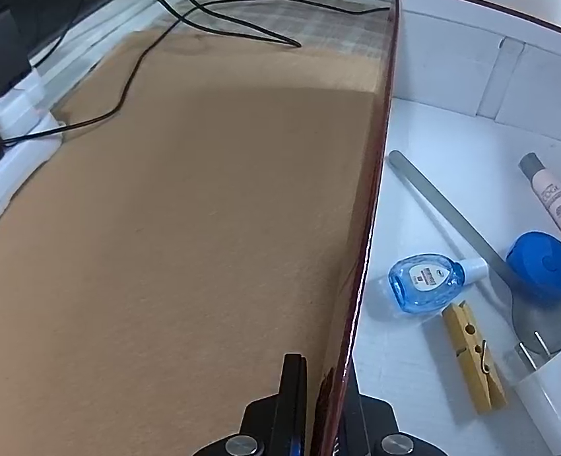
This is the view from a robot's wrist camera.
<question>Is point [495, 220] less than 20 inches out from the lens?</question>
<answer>yes</answer>
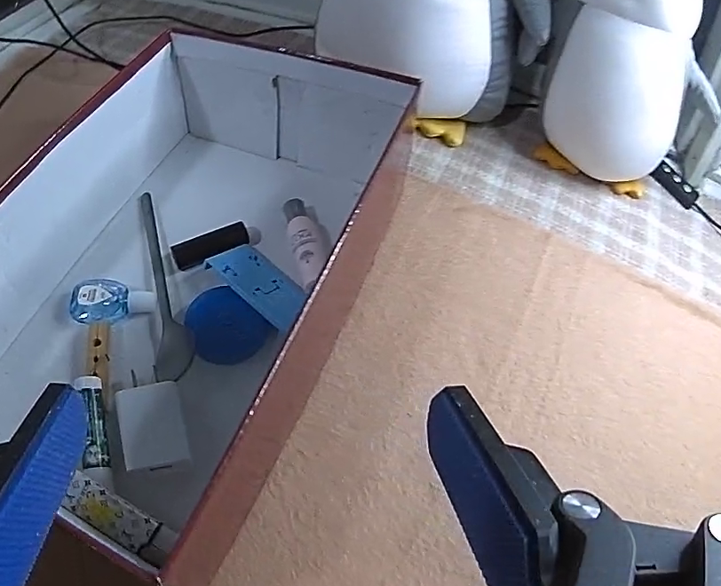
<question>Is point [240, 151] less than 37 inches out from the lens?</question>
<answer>yes</answer>
